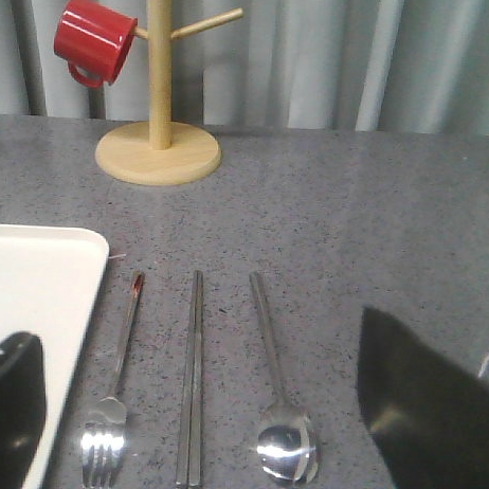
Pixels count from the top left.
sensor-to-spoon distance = 31.8 centimeters
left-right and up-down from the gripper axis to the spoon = 5.1 centimeters right and 16.5 centimeters down
